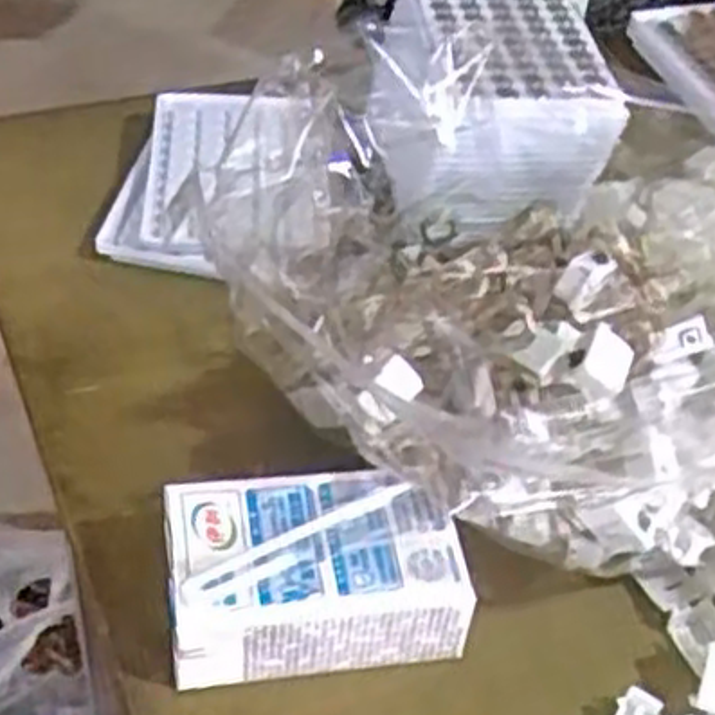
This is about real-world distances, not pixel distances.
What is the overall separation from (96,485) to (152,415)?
42mm

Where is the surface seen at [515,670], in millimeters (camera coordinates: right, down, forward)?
(60, 119, 448)

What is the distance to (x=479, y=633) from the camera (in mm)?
457

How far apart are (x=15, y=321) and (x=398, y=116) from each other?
218mm

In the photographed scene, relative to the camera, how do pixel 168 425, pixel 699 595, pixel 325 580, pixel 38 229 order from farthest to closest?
pixel 38 229, pixel 168 425, pixel 699 595, pixel 325 580

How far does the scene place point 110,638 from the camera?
0.448 metres

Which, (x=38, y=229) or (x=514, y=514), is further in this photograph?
(x=38, y=229)

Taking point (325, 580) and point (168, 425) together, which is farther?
point (168, 425)

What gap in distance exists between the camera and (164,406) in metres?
0.519

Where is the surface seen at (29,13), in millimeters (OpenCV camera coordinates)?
(-492, -517, 1781)

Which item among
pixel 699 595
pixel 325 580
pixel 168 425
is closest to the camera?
pixel 325 580

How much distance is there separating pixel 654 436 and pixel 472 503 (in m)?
0.071

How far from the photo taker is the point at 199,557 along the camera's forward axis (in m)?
0.420

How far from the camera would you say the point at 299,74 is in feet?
1.204

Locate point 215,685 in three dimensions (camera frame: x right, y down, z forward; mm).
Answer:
(-51, 118, 426)

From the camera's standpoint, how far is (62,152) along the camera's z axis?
627 mm

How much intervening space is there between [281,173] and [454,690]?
7.95 inches

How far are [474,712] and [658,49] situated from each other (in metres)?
0.489

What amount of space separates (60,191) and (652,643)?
35.6cm

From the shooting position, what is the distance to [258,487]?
445 millimetres

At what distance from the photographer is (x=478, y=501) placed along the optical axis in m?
0.432

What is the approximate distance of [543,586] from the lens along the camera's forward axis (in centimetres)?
47.0

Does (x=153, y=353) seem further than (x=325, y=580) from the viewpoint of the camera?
Yes
